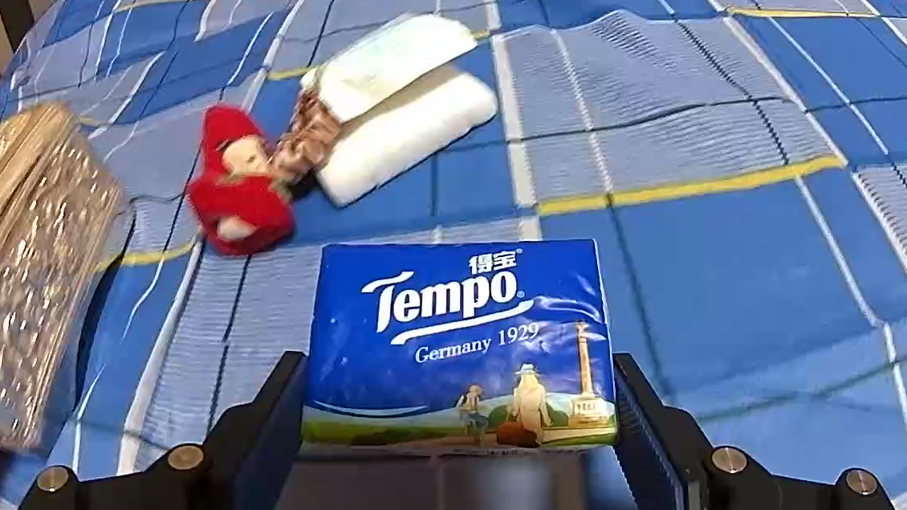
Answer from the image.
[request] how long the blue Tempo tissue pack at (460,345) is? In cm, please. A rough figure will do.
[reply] Around 7 cm
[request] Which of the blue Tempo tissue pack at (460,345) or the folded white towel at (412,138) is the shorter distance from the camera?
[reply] The blue Tempo tissue pack
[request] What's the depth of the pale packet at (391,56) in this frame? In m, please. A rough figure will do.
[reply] Around 0.24 m
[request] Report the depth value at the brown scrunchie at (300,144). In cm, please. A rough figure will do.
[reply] Around 23 cm
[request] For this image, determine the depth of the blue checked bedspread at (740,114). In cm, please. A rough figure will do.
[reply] Around 23 cm
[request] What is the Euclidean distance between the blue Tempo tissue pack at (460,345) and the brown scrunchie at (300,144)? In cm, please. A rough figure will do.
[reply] Around 16 cm
